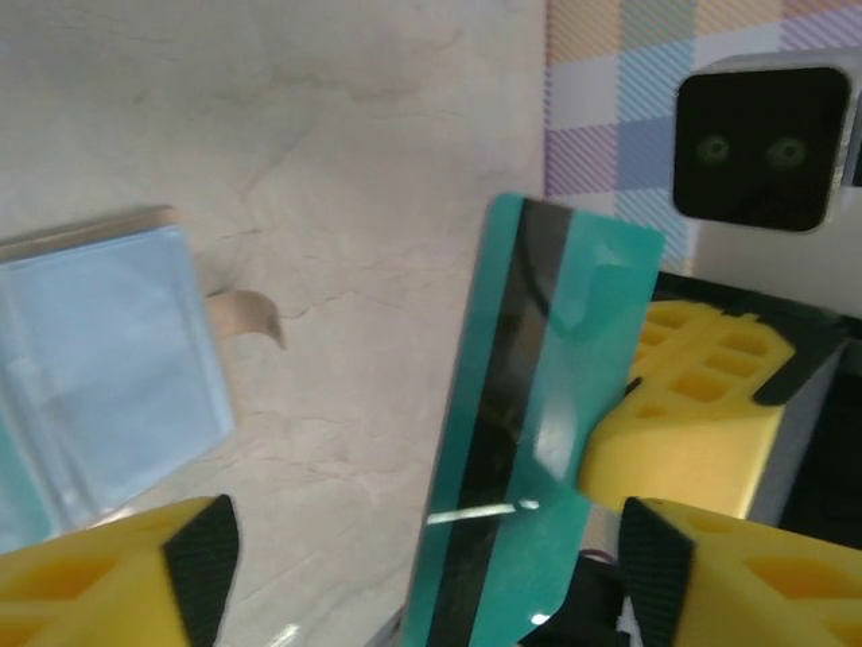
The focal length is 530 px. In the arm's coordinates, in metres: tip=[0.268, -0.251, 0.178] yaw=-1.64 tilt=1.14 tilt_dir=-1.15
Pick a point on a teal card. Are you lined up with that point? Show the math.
Teal card: at (525, 445)
Where the gripper would land if lowered straight down: (427, 525)
Offset right in the picture ≈ 0.001 m
Offset up in the picture ≈ 0.015 m
Picture right, in the arm's axes = (cos(yaw), sin(yaw)) = (cos(-1.64), sin(-1.64)) = (-0.069, -0.998)
Picture up, in the arm's axes = (-sin(yaw), cos(yaw)) = (0.998, -0.069)
Move = offset right · picture right + offset up · picture up = 0.001 · (-0.069, -0.998) + 0.015 · (0.998, -0.069) = (0.015, -0.002) m
Target = tip + move = (0.268, -0.251) + (0.015, -0.002) = (0.283, -0.253) m
Distance to move = √(0.015² + (-0.002)²) = 0.015 m
Lined up (within 0.02 m)? 0.015 < 0.02, so yes
